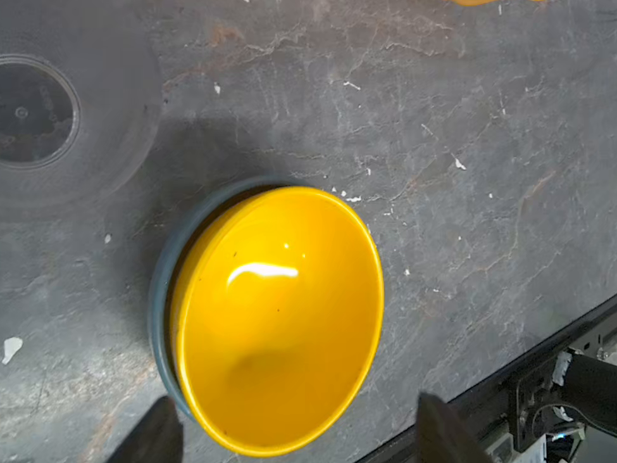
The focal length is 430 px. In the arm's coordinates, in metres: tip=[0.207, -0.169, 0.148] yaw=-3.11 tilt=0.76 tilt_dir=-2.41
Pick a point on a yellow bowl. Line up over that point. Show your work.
Yellow bowl: pixel (277, 305)
Where the gripper would land: (152, 302)
Gap right in the picture: about 0.078 m
Gap up in the picture: about -0.020 m
Picture right, in the arm's axes = (cos(yaw), sin(yaw)) = (cos(-3.11), sin(-3.11)) = (-1.000, -0.032)
Picture up, in the arm's axes = (-sin(yaw), cos(yaw)) = (0.032, -1.000)
Move = gap right * picture right + gap up * picture up = 0.078 * (-1.000, -0.032) + (-0.020) * (0.032, -1.000) = (-0.079, 0.018) m
Goal = tip + move = (0.207, -0.169) + (-0.079, 0.018) = (0.128, -0.151) m
Length of the move = sqrt((-0.079)^2 + 0.018^2) = 0.081 m
Lined up before the move (within 0.02 m)? 0.081 >= 0.02, so no
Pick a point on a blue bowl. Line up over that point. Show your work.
Blue bowl: pixel (176, 247)
Where the gripper would land: (152, 302)
Gap right in the picture: about 0.010 m
Gap up in the picture: about 0.021 m
Picture right, in the arm's axes = (cos(yaw), sin(yaw)) = (cos(-3.11), sin(-3.11)) = (-1.000, -0.032)
Picture up, in the arm's axes = (-sin(yaw), cos(yaw)) = (0.032, -1.000)
Move = gap right * picture right + gap up * picture up = 0.010 * (-1.000, -0.032) + 0.021 * (0.032, -1.000) = (-0.009, -0.021) m
Goal = tip + move = (0.207, -0.169) + (-0.009, -0.021) = (0.198, -0.190) m
Length of the move = sqrt((-0.009)^2 + (-0.021)^2) = 0.023 m
Lined up before the move (within 0.02 m)? 0.023 >= 0.02, so no
